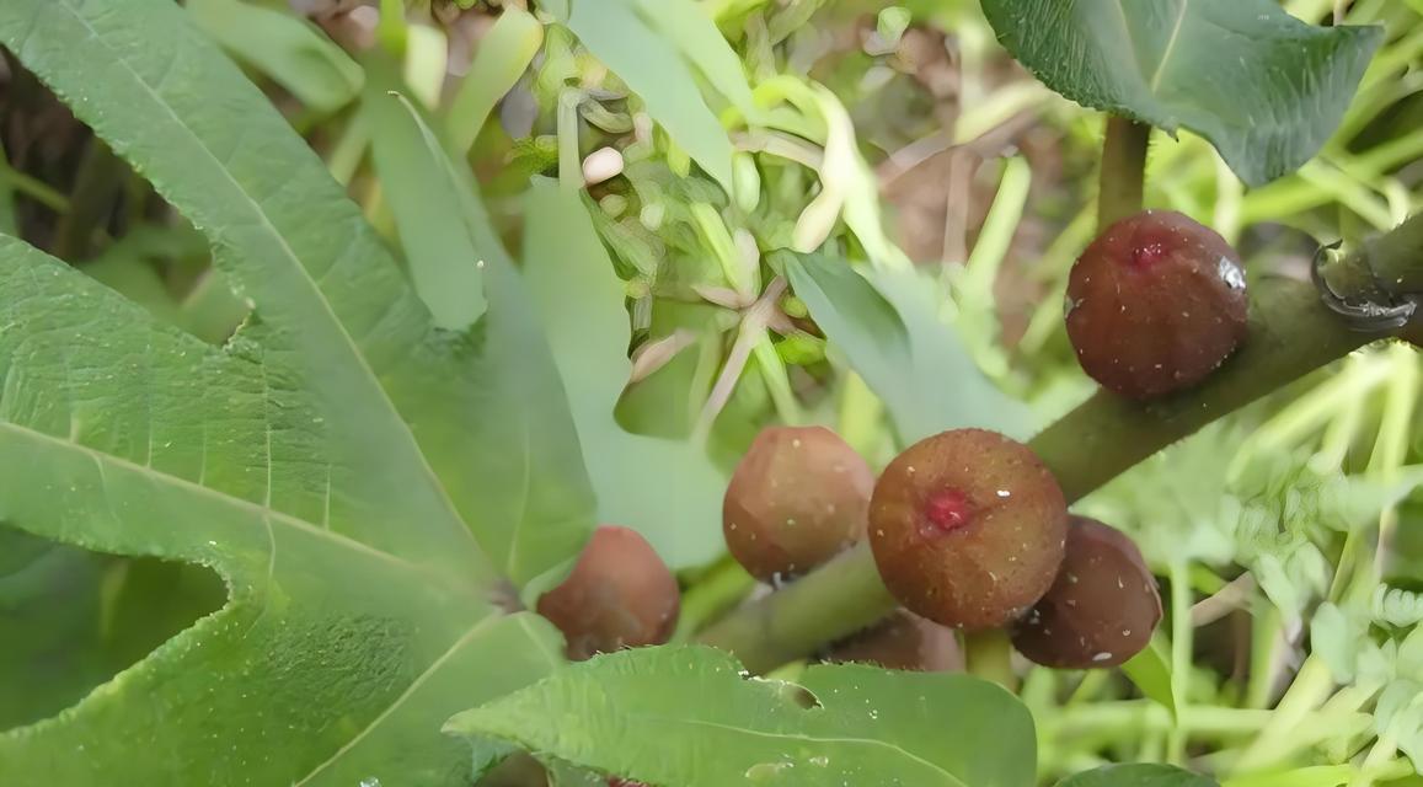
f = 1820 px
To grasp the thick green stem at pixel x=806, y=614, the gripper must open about 9 mm.
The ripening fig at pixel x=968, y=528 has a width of 24 mm.
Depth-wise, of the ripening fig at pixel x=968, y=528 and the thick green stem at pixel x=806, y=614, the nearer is the ripening fig.
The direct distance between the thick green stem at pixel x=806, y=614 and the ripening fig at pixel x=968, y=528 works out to 46 mm.
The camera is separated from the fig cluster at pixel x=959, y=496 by 217 mm.
